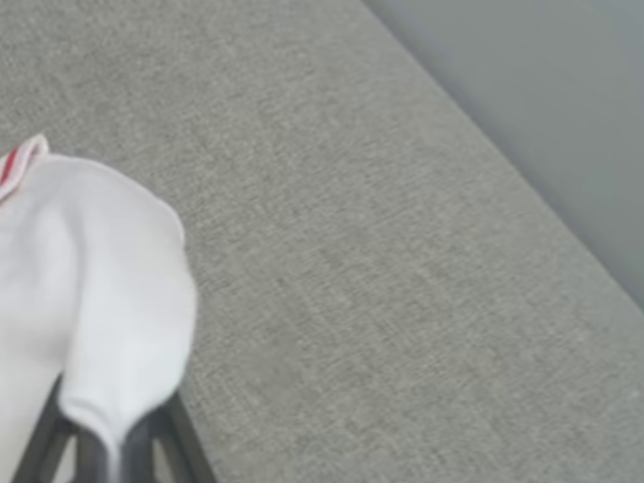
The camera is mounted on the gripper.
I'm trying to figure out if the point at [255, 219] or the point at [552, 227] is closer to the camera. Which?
point at [255, 219]
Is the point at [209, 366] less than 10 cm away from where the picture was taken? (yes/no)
no
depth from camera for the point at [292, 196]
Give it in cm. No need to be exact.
25
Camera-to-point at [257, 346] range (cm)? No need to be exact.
22
